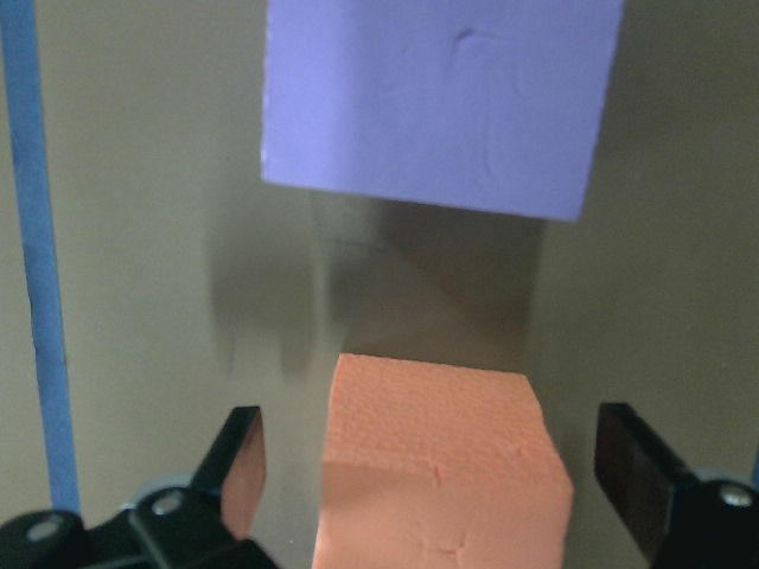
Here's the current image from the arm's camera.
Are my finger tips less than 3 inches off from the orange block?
yes

